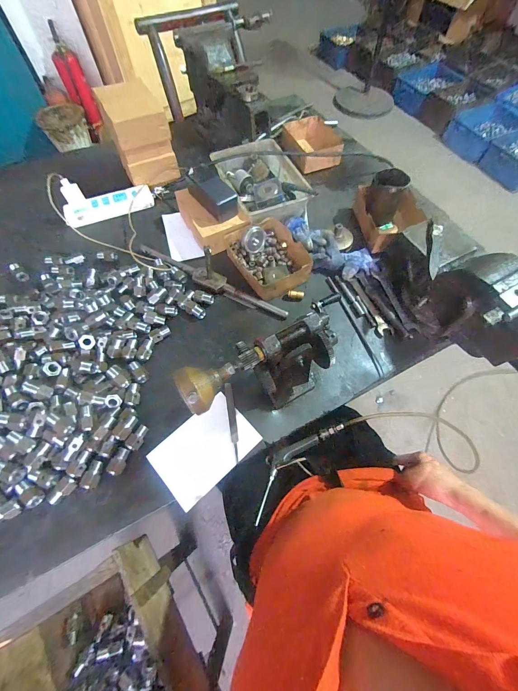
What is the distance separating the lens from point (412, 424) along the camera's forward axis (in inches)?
43.04

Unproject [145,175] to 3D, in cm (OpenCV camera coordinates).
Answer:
(-28.9, -43.2, 72.6)

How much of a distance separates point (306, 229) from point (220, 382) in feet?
1.468

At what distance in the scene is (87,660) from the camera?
49.5 centimetres

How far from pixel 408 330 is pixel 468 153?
90.28 inches

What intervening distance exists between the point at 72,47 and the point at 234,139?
61.00 inches

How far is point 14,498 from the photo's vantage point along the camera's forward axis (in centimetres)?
42.7

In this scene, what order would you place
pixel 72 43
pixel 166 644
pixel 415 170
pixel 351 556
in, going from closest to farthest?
pixel 351 556 < pixel 166 644 < pixel 72 43 < pixel 415 170

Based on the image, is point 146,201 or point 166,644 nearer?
point 166,644

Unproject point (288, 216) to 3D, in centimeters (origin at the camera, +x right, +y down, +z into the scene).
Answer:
(6.8, -29.7, 66.1)

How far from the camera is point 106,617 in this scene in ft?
1.698

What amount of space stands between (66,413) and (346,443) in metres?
0.502

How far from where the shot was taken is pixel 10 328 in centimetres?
52.6

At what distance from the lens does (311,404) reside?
51.2 centimetres

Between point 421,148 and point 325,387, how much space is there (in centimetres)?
234.5

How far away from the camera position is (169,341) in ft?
1.828

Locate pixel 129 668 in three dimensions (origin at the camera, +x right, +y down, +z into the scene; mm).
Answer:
(-213, 533, 472)

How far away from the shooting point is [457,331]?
1.825ft

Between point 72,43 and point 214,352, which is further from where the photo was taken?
point 72,43

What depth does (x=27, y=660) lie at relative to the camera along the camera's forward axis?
1.523 feet

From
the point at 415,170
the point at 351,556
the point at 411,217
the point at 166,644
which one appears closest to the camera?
the point at 351,556

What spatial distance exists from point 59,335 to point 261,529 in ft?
1.666

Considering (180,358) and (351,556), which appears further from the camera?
(180,358)
